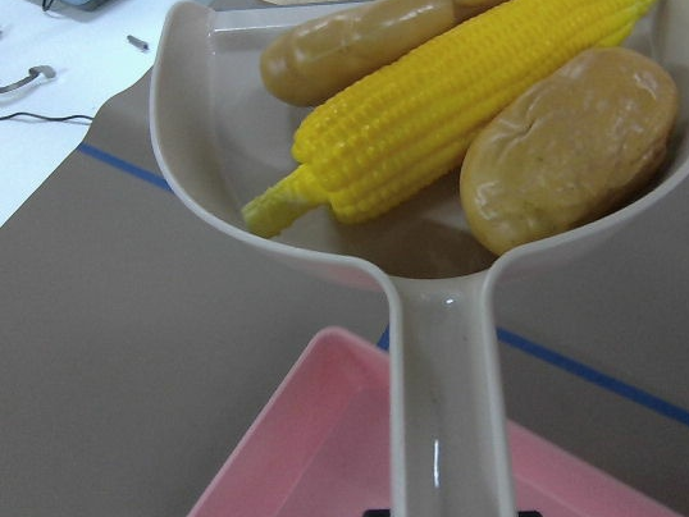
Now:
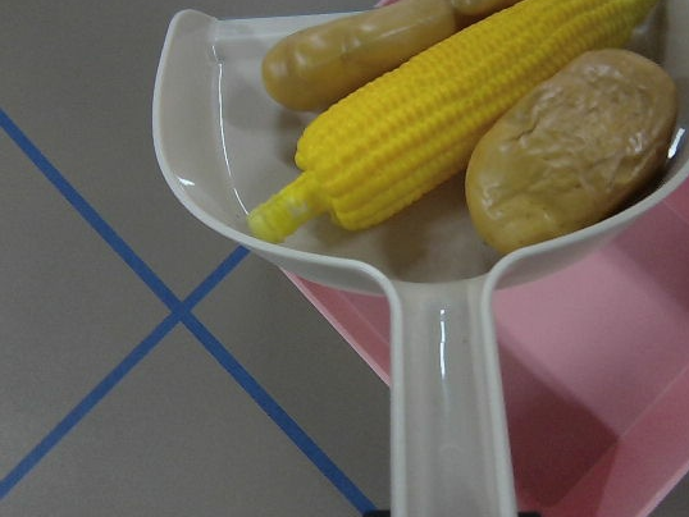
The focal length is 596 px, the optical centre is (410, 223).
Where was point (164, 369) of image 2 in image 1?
out of view
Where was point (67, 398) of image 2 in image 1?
out of view
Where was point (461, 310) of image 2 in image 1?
moved
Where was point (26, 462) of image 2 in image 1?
out of view
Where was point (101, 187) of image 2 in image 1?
out of view
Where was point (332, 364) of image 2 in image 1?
out of view
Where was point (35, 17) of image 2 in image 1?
out of view
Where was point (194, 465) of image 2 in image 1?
out of view
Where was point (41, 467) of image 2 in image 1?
out of view
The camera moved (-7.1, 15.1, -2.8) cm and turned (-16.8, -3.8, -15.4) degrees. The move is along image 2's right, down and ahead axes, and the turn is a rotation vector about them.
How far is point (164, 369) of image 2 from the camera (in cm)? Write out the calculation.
Same point in image 1: out of view, so can't triangulate
Depth ≈ 43.7 cm
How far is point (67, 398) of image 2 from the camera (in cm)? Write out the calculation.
Same point in image 1: out of view, so can't triangulate
Depth ≈ 43.7 cm
